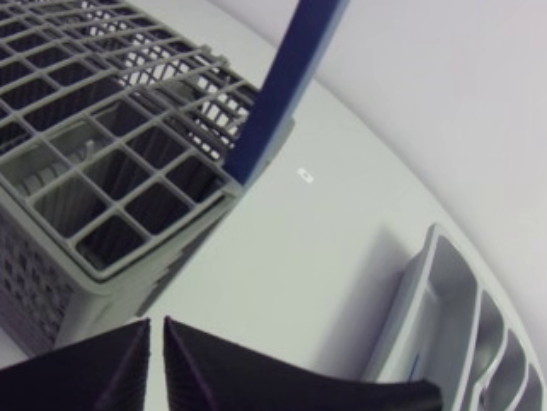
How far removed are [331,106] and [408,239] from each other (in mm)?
240

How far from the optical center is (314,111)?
53.7 cm

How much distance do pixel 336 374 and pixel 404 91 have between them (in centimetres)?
46.9

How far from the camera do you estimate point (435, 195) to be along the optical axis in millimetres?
627

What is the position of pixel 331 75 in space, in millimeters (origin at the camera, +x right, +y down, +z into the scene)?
(107, -215, 630)

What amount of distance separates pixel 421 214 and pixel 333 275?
0.862 ft

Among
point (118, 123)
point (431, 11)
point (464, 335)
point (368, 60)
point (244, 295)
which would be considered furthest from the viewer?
point (368, 60)

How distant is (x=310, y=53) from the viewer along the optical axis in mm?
107

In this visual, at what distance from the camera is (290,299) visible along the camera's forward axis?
11.42 inches

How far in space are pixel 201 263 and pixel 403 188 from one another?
0.38 m

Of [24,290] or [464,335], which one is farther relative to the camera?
[464,335]

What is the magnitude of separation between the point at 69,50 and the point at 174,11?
45.8 centimetres

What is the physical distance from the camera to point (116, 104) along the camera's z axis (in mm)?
137

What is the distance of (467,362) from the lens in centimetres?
29.0

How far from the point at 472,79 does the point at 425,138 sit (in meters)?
0.13

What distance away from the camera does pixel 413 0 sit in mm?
514

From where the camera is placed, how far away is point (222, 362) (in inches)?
2.47

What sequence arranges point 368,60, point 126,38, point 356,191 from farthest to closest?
1. point 368,60
2. point 356,191
3. point 126,38

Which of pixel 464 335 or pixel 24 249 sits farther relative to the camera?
pixel 464 335

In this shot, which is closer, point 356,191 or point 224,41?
point 356,191

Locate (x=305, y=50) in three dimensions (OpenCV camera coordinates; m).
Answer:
(0.011, -0.045, 0.107)

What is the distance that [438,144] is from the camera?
0.59m

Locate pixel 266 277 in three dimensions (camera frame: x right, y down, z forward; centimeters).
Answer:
(-0.4, 5.3, 28.9)
